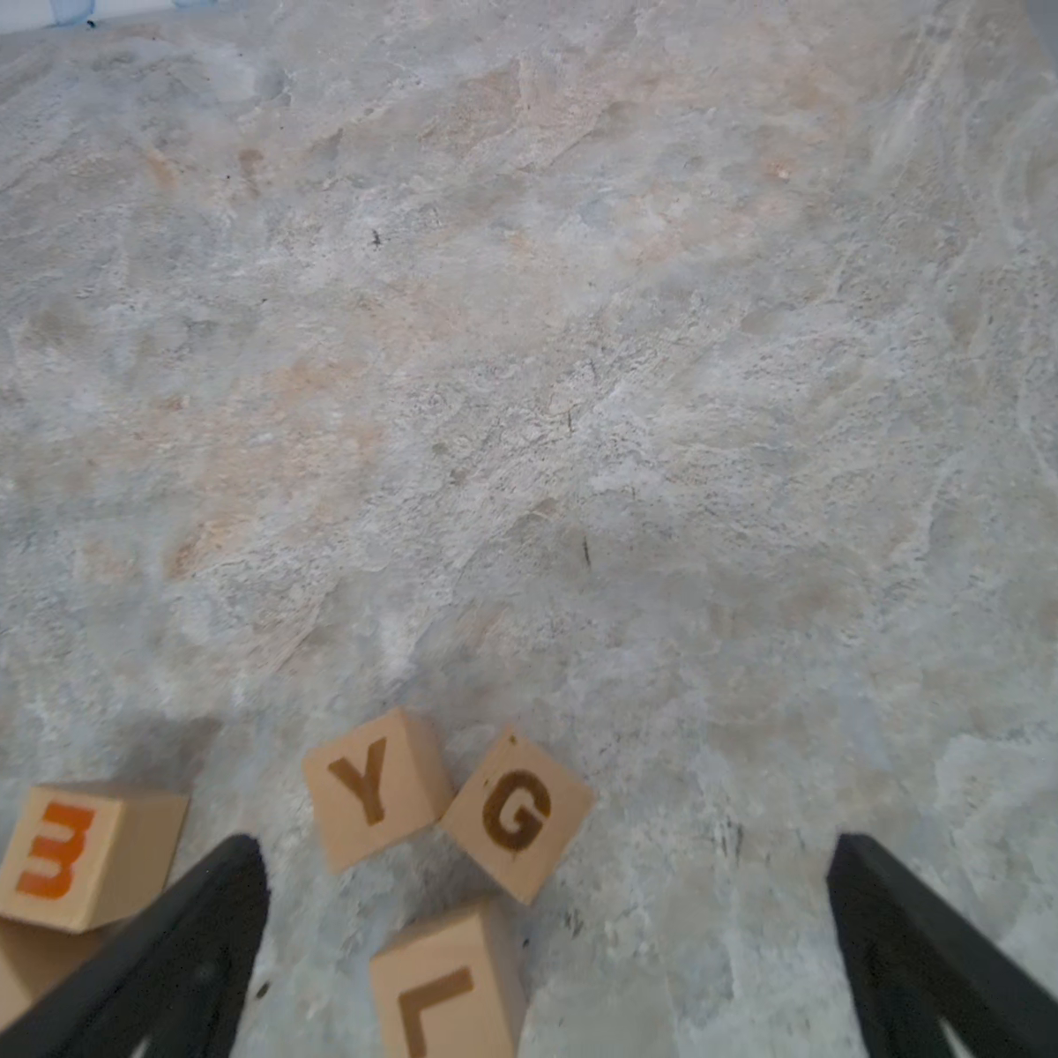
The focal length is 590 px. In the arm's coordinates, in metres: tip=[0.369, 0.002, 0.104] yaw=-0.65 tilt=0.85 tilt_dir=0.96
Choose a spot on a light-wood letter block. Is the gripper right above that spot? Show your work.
Light-wood letter block: at (445, 975)
Where the gripper would land: (573, 838)
Offset right in the image ≈ -0.031 m
Offset up in the image ≈ -0.029 m
Image right, in the arm's axes = (cos(yaw), sin(yaw)) = (cos(-0.65), sin(-0.65)) = (0.796, -0.605)
Image up, in the arm's axes = (-sin(yaw), cos(yaw)) = (0.605, 0.796)
Move = offset right × image right + offset up × image up = -0.031 × (0.796, -0.605) + (-0.029) × (0.605, 0.796) = (-0.042, -0.004) m
Target = tip + move = (0.369, 0.002) + (-0.042, -0.004) = (0.327, -0.002) m
Distance to move = √((-0.042)² + (-0.004)²) = 0.042 m
Lined up (within 0.02 m)? 0.042 ≥ 0.02, so no
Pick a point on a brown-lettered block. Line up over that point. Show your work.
Brown-lettered block: at (380, 787)
Where the gripper would land: (573, 838)
Offset right in the image ≈ -0.051 m
Offset up in the image ≈ 0.010 m
Image right, in the arm's axes = (cos(yaw), sin(yaw)) = (cos(-0.65), sin(-0.65)) = (0.796, -0.605)
Image up, in the arm's axes = (-sin(yaw), cos(yaw)) = (0.605, 0.796)
Move = offset right × image right + offset up × image up = -0.051 × (0.796, -0.605) + 0.010 × (0.605, 0.796) = (-0.035, 0.039) m
Target = tip + move = (0.369, 0.002) + (-0.035, 0.039) = (0.334, 0.041) m
Distance to move = √((-0.035)² + 0.039²) = 0.052 m
Lined up before the move (within 0.02 m)? 0.052 ≥ 0.02, so no
